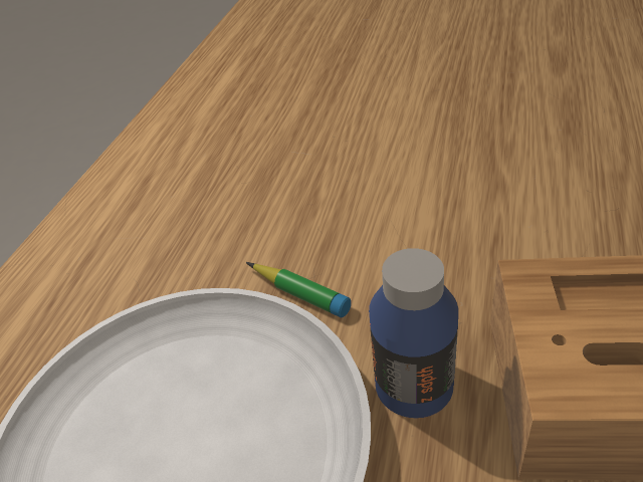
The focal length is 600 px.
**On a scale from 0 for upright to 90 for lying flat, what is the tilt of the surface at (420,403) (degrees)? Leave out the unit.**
1

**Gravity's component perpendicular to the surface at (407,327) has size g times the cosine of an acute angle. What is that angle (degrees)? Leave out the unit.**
62

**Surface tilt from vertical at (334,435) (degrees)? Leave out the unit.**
60

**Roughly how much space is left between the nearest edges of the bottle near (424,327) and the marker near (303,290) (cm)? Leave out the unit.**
4

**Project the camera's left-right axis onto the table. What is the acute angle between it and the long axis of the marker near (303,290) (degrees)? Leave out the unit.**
35

